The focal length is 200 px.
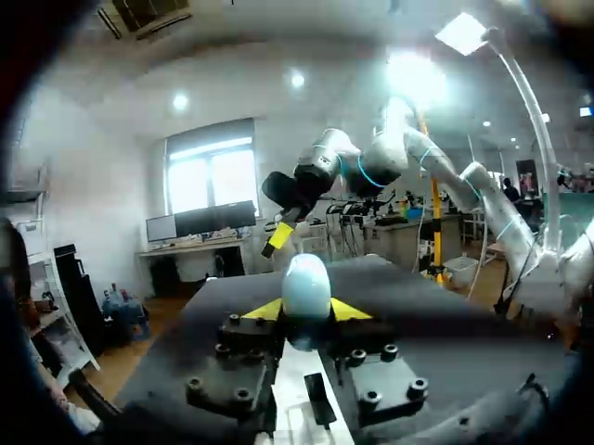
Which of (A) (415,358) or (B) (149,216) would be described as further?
(B) (149,216)

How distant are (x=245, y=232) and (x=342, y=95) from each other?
94.76 inches

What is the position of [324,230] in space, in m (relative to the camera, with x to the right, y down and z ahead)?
(0.235, 0.046, 2.458)

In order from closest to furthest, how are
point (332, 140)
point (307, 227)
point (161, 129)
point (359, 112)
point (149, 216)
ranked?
point (332, 140), point (307, 227), point (161, 129), point (149, 216), point (359, 112)

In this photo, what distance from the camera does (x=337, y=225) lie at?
2.470 m

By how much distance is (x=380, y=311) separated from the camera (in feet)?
1.165

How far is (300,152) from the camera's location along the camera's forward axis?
9.279 ft

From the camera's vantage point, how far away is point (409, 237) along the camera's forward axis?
152.9 centimetres

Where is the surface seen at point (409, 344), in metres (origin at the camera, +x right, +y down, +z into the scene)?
(0.164, 0.186, 0.235)

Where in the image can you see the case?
(306, 279)

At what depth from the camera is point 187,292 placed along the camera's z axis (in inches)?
89.91

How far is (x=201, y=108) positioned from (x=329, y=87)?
178.2 centimetres

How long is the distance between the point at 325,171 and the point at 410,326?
0.359m

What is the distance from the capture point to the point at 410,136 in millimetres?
579

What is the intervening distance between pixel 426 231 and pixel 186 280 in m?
3.209

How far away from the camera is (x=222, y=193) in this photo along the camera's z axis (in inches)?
108.96

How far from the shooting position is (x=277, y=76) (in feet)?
5.966

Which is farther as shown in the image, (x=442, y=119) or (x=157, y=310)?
(x=442, y=119)
